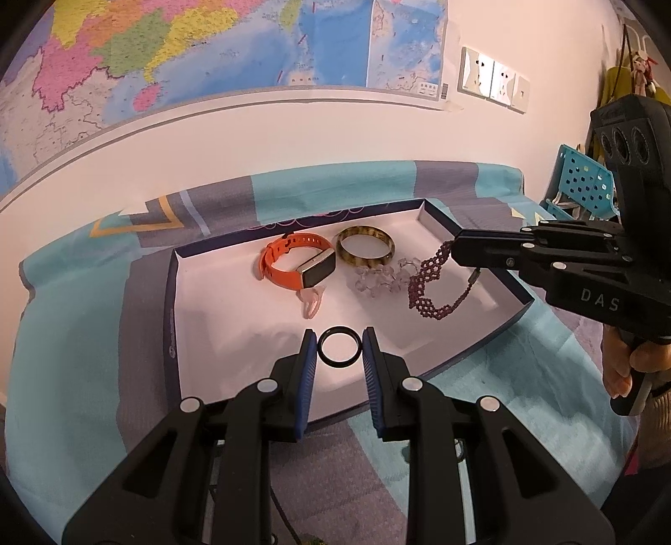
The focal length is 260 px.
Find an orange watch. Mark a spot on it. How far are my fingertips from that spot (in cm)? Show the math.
Where the fingertips would meet: at (337, 337), depth ≈ 13.1 cm
Orange watch: at (318, 267), depth ≈ 22.0 cm
Forward = object depth - fingertip depth = 22.0 - 13.1 = 8.9 cm
Right of the fingertips ≈ -1.7 cm
Down from the fingertips ≈ -3.7 cm
Straight-line distance = sqrt(forward^2 + right^2 + down^2) = sqrt(8.9^2 + (-1.7)^2 + (-3.7)^2) = 9.8 cm
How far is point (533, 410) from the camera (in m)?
0.141
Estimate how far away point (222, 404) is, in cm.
7.2
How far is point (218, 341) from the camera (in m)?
0.180
